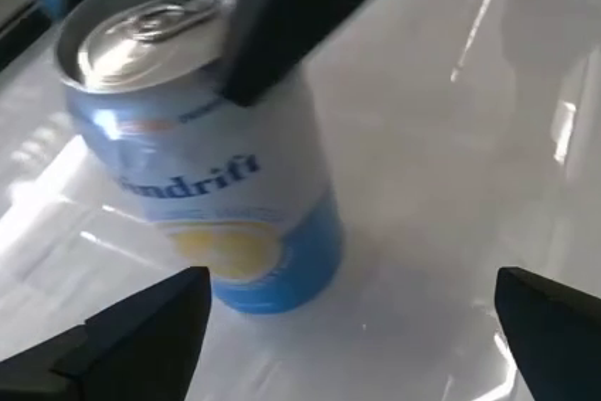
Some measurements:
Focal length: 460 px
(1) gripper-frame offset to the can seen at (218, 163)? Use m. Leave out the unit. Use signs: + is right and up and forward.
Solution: -0.036, 0.026, 0.020
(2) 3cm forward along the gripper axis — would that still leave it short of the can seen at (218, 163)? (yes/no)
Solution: No.
